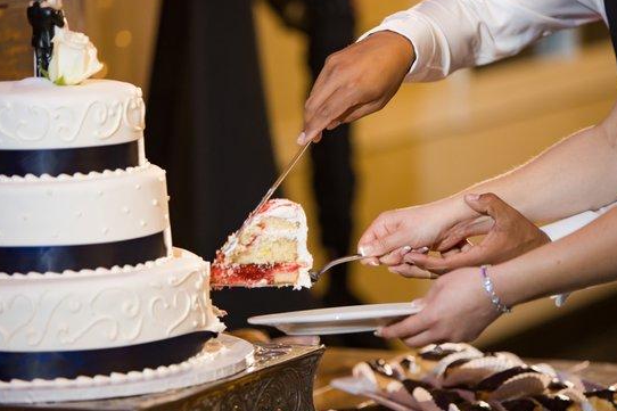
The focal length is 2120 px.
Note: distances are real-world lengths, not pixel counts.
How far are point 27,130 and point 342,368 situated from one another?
68.2 inches

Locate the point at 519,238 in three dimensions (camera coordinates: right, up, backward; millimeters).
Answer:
(401, -63, -4019)

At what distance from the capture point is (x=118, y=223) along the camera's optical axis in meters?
3.22

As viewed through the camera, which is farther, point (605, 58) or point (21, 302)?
point (605, 58)

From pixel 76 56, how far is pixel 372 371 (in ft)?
4.27

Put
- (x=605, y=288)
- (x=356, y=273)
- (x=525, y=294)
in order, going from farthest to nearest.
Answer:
(x=605, y=288) → (x=356, y=273) → (x=525, y=294)

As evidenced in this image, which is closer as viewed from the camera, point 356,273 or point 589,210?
point 589,210

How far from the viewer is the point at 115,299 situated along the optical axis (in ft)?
10.4

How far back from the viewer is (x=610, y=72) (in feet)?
43.0

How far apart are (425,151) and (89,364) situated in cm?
757

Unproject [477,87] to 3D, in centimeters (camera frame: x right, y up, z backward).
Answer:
(90, 63, -1123)

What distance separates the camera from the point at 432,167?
10776 millimetres

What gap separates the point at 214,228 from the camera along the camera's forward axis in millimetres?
7548

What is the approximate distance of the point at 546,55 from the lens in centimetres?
1250

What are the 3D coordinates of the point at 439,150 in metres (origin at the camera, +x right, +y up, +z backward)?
(0.67, 0.28, -10.83)

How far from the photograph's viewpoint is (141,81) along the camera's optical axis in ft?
25.1

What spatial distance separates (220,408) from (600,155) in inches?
53.9

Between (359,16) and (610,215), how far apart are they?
16.0 feet

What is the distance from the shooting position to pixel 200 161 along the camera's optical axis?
7.40m

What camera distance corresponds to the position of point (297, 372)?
354 centimetres

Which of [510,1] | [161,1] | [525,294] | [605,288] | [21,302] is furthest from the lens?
[605,288]

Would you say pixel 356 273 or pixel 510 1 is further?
pixel 356 273

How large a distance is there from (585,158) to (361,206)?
5850mm
